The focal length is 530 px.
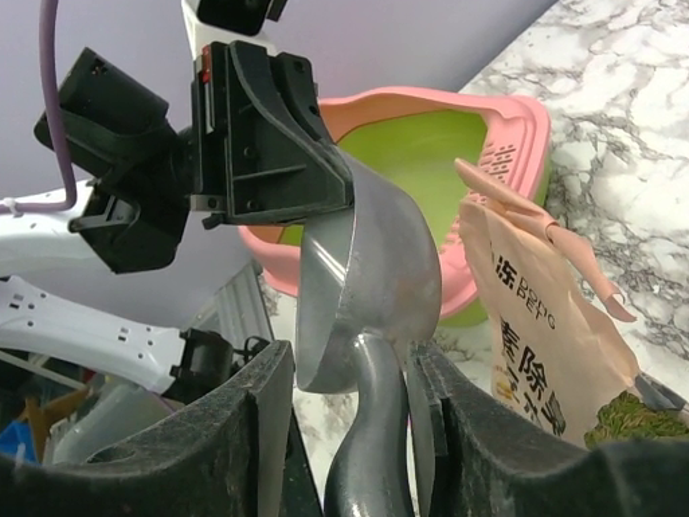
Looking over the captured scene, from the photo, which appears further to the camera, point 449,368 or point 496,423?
point 449,368

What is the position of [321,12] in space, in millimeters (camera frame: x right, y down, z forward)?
(-30, -328, 721)

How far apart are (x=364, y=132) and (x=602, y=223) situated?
1.179 feet

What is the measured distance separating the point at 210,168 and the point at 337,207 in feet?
0.310

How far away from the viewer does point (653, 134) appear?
53.6 centimetres

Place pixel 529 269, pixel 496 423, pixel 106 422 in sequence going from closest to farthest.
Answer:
pixel 496 423, pixel 529 269, pixel 106 422

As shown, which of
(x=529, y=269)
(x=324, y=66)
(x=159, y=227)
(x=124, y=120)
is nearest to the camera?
(x=529, y=269)

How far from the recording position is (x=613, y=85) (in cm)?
60.9

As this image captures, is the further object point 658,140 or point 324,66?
point 324,66

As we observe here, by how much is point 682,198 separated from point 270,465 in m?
0.509

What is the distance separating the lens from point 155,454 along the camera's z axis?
0.233 ft

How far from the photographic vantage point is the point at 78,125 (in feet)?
1.109

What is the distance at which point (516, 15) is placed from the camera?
0.800 metres

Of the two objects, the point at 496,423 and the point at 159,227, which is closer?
the point at 496,423

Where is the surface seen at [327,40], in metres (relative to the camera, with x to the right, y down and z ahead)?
(-0.023, -0.300, 0.745)

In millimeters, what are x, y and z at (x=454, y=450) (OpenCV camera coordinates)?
(15, 27, 71)

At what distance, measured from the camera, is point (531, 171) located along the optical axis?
0.507 metres

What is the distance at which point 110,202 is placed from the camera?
41.4 cm

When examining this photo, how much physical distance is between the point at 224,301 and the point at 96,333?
0.358m

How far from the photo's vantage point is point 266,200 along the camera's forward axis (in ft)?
0.976

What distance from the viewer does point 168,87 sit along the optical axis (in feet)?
2.382

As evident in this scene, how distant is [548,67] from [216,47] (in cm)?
54.3

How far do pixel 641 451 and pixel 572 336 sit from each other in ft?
0.631
